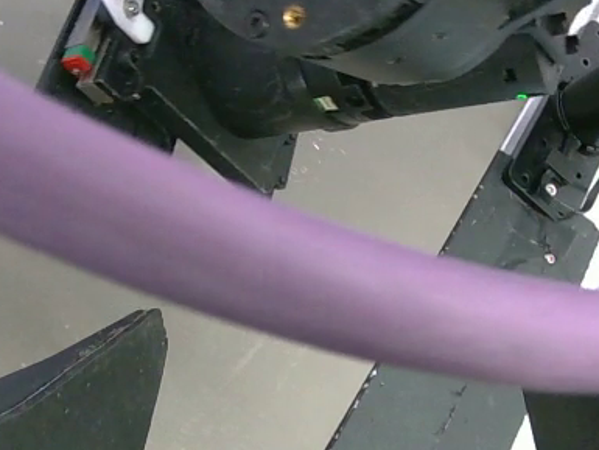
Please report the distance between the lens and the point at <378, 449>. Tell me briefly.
That's 37.3 centimeters.
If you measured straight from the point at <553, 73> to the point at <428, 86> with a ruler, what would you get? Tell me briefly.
approx 3.5 centimeters
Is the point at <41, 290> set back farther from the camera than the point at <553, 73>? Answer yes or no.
Yes.
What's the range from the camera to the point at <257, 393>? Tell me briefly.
It's roughly 35.6 centimeters from the lens.
